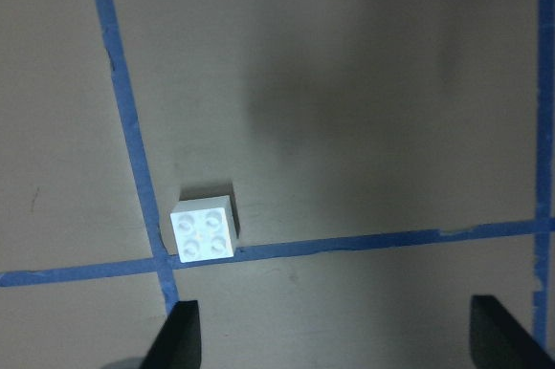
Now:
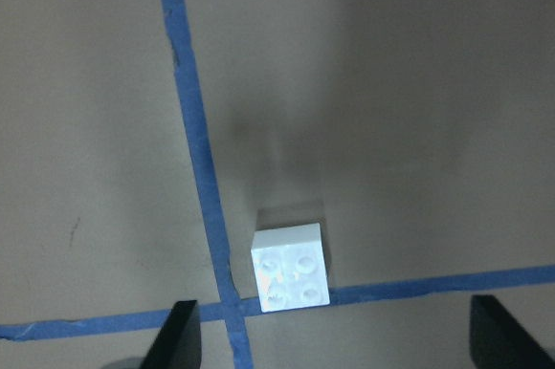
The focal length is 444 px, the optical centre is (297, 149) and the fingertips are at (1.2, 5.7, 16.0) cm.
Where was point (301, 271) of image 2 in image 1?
[209, 230]
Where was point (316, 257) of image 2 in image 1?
[220, 219]
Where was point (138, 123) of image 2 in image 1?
[83, 115]
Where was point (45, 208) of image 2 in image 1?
[11, 181]
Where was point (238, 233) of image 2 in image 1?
[165, 202]
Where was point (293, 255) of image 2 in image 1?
[203, 218]
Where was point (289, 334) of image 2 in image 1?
[209, 284]
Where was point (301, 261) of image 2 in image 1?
[209, 222]
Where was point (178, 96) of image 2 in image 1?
[114, 94]
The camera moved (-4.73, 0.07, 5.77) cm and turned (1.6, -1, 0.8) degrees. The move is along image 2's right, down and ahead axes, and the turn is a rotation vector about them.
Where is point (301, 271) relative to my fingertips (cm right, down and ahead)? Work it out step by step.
Same point in image 1: (209, 230)
Lens distortion: small
Corrected for the turn = (209, 230) rotated by (-1.6, 1, -0.8) degrees = (218, 244)
Parallax in x = 218 - 301 = -83 px
Pixels from centre = 218 - 297 = -79 px
Depth = (focal length * move right - pixels from centre * move ahead) / parallax = (444 * (-4.73) - (-79) * 5.77) / (-83) = (-2100.12 - (-455.83)) / (-83) = -1644.29 / (-83) = 19.8 cm
Right of the camera = (x - centre x) * depth / focal length = (301 - 297) * 19.8 / 444 = 0.2 cm
Down from the camera = (y - centre y) * depth / focal length = (271 - 149) * 19.8 / 444 = 5.4 cm
Offset = (right, down, depth) - fingertips = (0.2, 5.4, 19.8) - (1.2, 5.7, 16.0) = (-1.0, -0.3, 3.8) cm
Is that point where the fingertips would close? no
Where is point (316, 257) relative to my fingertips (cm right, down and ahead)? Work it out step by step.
Same point in image 1: (220, 219)
Lens distortion: small
Corrected for the turn = (220, 219) rotated by (-1.6, 1, -0.8) degrees = (229, 233)
Parallax in x = 229 - 316 = -87 px
Pixels from centre = 229 - 297 = -68 px
Depth = (focal length * move right - pixels from centre * move ahead) / parallax = (444 * (-4.73) - (-68) * 5.77) / (-87) = (-2100.12 - (-392.36)) / (-87) = -1707.76 / (-87) = 19.6 cm
Right of the camera = (x - centre x) * depth / focal length = (316 - 297) * 19.6 / 444 = 0.8 cm
Down from the camera = (y - centre y) * depth / focal length = (257 - 149) * 19.6 / 444 = 4.8 cm
Offset = (right, down, depth) - fingertips = (0.8, 4.8, 19.6) - (1.2, 5.7, 16.0) = (-0.4, -0.9, 3.6) cm
Is that point where the fingertips would close? no
